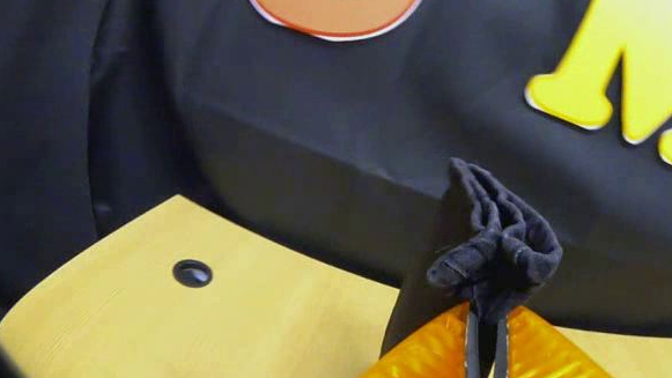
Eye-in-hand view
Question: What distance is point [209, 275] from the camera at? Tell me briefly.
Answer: Its depth is about 43.9 cm.

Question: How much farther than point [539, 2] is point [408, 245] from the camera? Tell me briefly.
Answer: Just about 15.5 cm.

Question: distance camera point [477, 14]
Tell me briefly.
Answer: About 35.0 cm.

